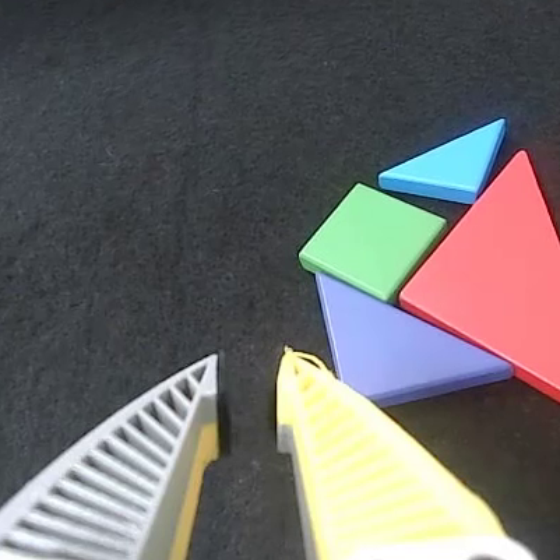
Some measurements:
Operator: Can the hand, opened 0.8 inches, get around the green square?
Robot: no
